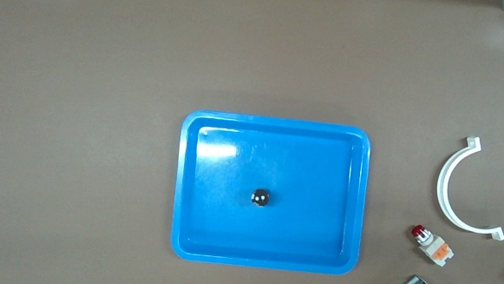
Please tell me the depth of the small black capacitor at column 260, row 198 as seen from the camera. 56.9 centimeters
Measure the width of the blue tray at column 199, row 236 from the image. 33.4 centimeters
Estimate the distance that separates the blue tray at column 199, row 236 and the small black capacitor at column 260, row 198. 14.6 centimeters
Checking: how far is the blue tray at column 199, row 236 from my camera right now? 61.9 centimeters
